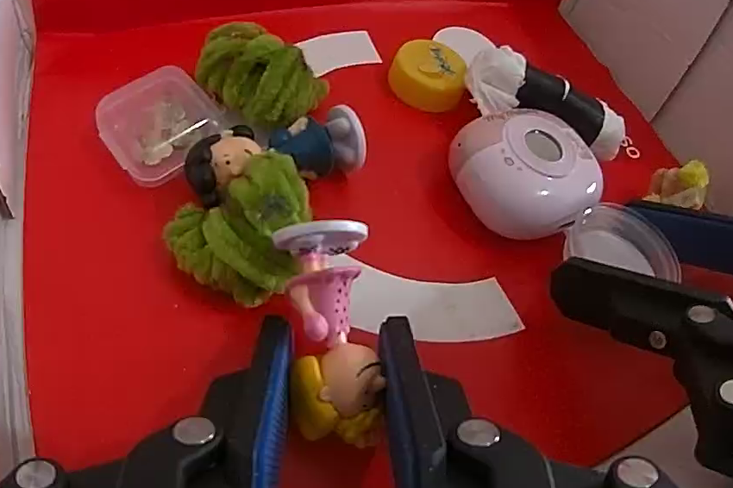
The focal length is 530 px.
Measured side to side, is the yellow cap larger than 1cm? Write 1 for yes and 0 for no.
Answer:
1
